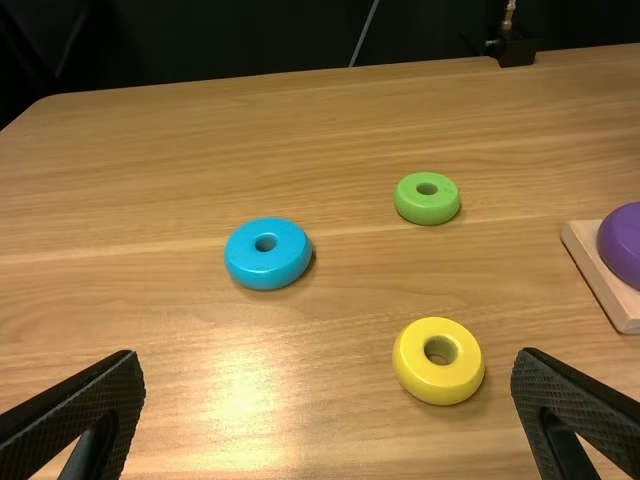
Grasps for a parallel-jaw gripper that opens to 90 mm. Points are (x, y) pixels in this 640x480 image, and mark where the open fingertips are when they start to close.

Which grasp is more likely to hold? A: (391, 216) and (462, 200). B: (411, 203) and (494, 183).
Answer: A

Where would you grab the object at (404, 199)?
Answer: [[381, 199], [472, 209]]

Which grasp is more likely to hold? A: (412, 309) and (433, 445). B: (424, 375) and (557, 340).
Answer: A

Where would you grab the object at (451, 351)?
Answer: [[376, 348], [500, 390]]

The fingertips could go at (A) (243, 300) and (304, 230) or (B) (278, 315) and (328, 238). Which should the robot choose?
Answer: A

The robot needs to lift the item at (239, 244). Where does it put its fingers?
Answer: [[213, 273], [323, 246]]

